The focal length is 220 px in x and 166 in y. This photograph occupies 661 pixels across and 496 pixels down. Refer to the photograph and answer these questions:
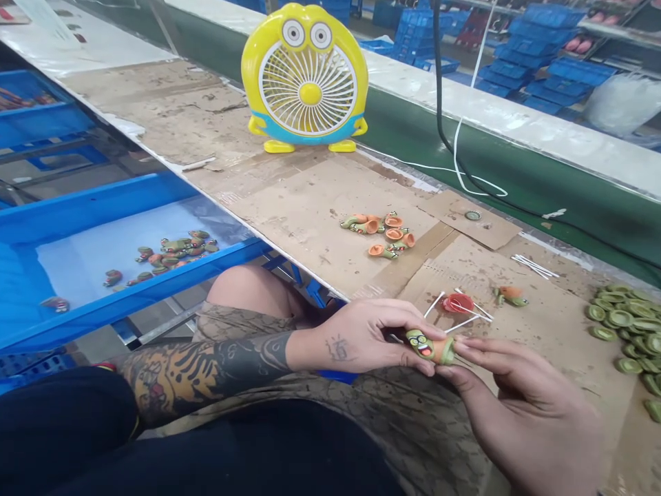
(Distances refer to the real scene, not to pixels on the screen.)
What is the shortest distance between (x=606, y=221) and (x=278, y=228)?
765 millimetres

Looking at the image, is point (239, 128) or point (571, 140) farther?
point (571, 140)

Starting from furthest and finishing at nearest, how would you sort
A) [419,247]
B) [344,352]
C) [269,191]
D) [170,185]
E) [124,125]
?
[170,185]
[124,125]
[269,191]
[419,247]
[344,352]

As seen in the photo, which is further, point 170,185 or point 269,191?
point 170,185

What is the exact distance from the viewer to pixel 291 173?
1.623ft

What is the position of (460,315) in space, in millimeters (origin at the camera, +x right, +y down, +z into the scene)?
(208, 142, 331)

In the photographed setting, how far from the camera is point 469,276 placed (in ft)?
1.23

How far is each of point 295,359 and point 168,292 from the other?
0.51m

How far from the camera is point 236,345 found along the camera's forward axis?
0.24m

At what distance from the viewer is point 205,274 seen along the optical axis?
1.867 ft

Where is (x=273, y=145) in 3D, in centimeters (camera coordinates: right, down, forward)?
(-13.5, -33.0, 53.4)

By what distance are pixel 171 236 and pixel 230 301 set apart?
0.41 meters

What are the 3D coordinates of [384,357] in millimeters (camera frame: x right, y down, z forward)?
(50, 132, 192)

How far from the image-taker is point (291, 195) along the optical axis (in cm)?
45.7

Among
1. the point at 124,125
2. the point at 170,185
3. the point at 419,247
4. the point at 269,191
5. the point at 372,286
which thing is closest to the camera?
the point at 372,286

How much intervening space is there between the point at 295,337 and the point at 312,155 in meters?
0.53

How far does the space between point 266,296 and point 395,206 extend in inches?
14.40

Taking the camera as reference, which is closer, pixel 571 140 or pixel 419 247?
pixel 419 247

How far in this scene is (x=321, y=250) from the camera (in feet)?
1.27

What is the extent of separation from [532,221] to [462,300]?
0.34m

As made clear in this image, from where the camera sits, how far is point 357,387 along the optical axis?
14.99 inches

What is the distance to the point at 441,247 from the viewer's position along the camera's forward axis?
0.40 m

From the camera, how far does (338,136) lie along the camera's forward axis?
20.18 inches
